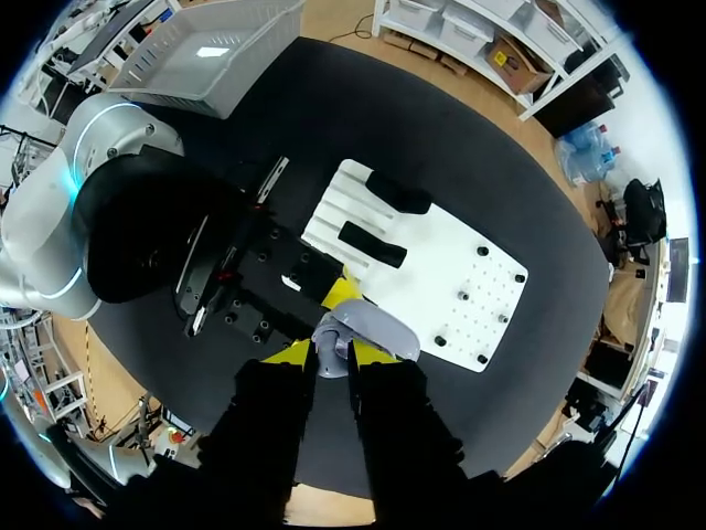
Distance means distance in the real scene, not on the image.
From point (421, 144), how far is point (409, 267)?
0.157 m

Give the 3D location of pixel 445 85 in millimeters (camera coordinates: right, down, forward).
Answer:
(632, -1030, 1007)

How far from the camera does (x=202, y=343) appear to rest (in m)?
0.252

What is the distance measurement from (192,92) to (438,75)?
4.621 ft

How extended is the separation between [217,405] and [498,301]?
16.35 inches

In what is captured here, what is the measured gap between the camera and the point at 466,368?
0.257 m

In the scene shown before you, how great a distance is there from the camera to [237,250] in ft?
0.400

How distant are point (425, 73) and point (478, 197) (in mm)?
1315

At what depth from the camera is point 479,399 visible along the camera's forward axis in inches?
10.15

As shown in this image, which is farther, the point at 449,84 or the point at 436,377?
the point at 449,84

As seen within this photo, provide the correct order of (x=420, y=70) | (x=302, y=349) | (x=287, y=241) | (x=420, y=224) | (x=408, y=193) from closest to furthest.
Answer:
(x=302, y=349), (x=287, y=241), (x=408, y=193), (x=420, y=224), (x=420, y=70)

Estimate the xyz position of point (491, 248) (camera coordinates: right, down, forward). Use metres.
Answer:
(0.193, -0.011, 0.251)

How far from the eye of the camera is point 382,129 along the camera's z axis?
256mm

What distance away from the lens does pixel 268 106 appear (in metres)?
0.254

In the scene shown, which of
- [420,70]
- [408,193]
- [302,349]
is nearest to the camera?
[302,349]

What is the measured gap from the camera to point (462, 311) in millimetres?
251

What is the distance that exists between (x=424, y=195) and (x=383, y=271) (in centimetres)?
9.1

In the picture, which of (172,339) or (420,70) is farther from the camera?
(420,70)

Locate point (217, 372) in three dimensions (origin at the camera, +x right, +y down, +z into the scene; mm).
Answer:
(-162, 153, 253)

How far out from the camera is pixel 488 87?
100.2cm

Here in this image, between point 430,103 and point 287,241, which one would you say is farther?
point 430,103

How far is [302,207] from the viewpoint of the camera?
25.6cm

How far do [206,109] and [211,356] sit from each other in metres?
0.323
